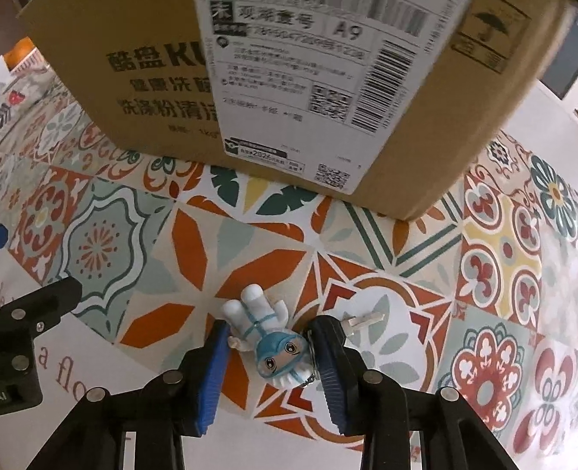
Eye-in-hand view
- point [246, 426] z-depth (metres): 0.110
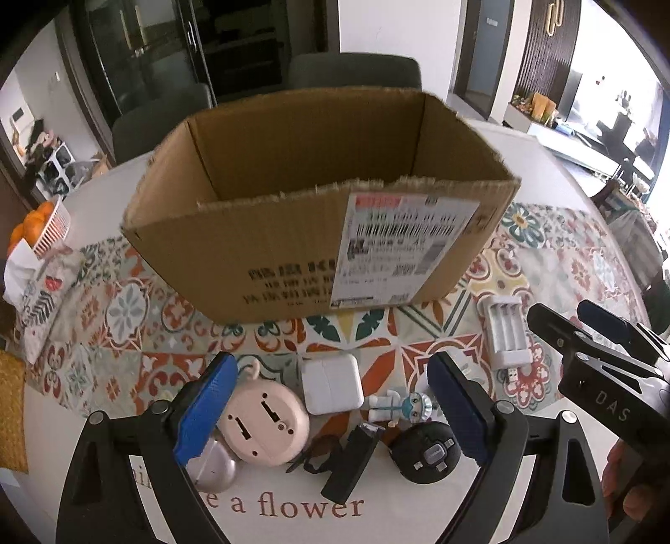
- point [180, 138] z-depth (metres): 0.172
